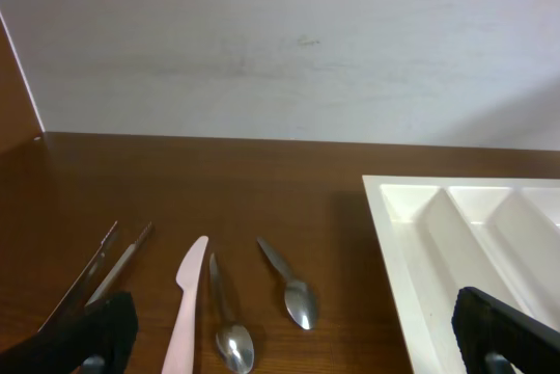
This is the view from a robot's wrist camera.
[request] State the lateral offset of the knife at (x=183, y=351) with respect to the gripper tips.
A: left: 3.5 inches
B: right: 3.5 inches
[reply] A
[request] How far must the arm move sideways so the gripper is aligned with the small silver metal spoon at (x=300, y=296)?
[reply] Right: 0.1 inches
[request] How much further along its pointing direction must the tool tip go to reach the level of the small silver metal spoon at (x=300, y=296)?
A: 3.2 inches
B: 5.8 inches
[reply] B
[request] How far must the jaws travel forward to reach the level of the knife at (x=183, y=351)?
A: 2.0 inches
B: 4.2 inches
[reply] B
